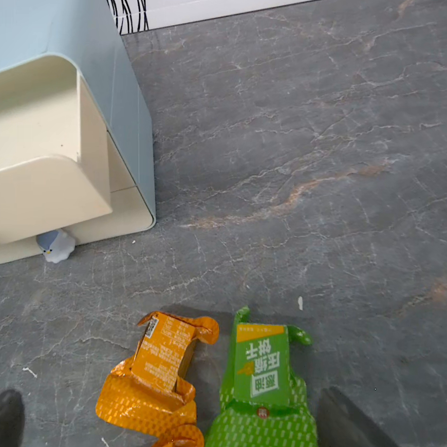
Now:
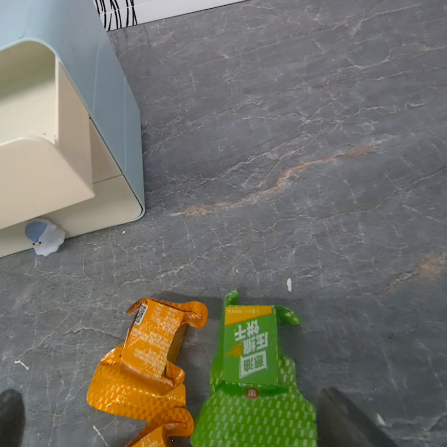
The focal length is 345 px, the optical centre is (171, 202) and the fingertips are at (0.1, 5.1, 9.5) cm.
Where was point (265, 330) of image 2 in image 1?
[276, 350]
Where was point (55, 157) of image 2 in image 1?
[77, 174]
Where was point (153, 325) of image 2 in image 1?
[164, 339]
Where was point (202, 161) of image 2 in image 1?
[214, 172]
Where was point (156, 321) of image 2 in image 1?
[167, 335]
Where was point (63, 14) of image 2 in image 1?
[84, 26]
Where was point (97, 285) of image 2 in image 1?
[107, 295]
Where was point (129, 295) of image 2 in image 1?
[139, 306]
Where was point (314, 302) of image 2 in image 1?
[326, 322]
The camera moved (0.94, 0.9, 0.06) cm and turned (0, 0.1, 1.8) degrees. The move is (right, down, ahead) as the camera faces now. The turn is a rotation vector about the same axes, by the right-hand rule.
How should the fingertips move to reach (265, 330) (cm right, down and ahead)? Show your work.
In image 1: (276, 350)
Lens distortion: small, but non-square pixels can throw off triangulation
Depth ≈ 20.7 cm
Right of the camera ≈ 5.6 cm
Down from the camera ≈ 7.2 cm
From the fingertips = (right, down, depth) − fingertips = (5.6, 7.2, 20.7) − (0.1, 5.1, 9.5) = (5.5, 2.1, 11.2) cm
Between the fingers? no
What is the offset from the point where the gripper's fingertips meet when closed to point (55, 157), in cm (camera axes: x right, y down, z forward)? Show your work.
In image 1: (77, 174)
Lens distortion: small
With the camera's turn undone = (77, 174) rotated by (0, -0.1, -1.8) degrees = (76, 177)
Disparity in x = 76 − 55 = 21 px
Pixels from centre = 76 − 171 = -95 px
Depth = (focal length × move right − pixels from centre × move ahead) / disparity = (345 × 0.94 − (-95) × 0.06) / 21 = (324.3 − (-5.7)) / 21 = 330 / 21 = 15.7 cm
Right of the camera ≈ -5.2 cm
Down from the camera ≈ -1.9 cm
From the fingertips = (right, down, depth) − fingertips = (-5.2, -1.9, 15.7) − (0.1, 5.1, 9.5) = (-5.3, -7.0, 6.2) cm
Between the fingers? no
